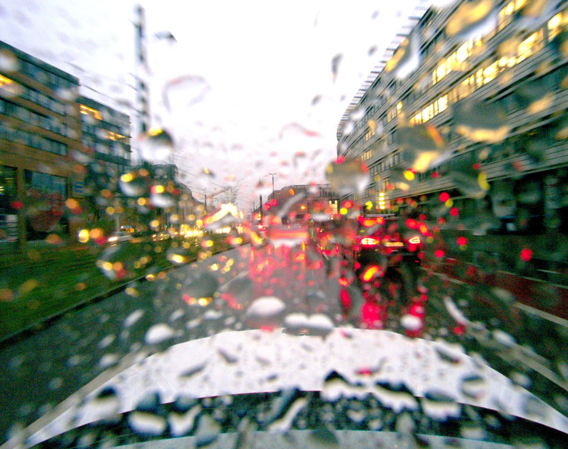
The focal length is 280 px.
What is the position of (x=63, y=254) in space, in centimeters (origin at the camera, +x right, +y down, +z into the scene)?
(-1611, 218, 2158)

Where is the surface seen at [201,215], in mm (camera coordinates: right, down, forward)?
(-16857, -1762, 59244)

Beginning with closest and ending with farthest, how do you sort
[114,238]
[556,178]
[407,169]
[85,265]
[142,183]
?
[142,183] → [85,265] → [556,178] → [114,238] → [407,169]

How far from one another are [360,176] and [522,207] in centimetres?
2499

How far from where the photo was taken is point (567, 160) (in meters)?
16.0

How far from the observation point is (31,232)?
40470 millimetres

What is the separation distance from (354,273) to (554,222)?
1896 cm

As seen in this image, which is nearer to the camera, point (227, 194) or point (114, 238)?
point (227, 194)

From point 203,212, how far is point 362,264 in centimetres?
5538

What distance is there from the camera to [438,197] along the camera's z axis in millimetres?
29374

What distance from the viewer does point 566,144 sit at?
1599cm

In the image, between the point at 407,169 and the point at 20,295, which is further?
the point at 407,169

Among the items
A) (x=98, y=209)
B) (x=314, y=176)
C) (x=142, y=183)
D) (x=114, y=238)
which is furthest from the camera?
(x=314, y=176)

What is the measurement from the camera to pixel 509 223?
19486mm

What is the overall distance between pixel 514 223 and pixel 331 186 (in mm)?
59939

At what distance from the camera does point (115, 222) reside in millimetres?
59105

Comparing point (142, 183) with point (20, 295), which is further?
point (142, 183)

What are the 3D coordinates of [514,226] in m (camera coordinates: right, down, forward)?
(16.84, 0.14, 19.13)

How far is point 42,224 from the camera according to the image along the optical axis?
42122 mm

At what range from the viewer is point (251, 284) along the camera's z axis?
7.39 meters

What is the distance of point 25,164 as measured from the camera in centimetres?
3967

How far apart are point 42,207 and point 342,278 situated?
50.2m

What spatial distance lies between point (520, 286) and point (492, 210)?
21778 millimetres
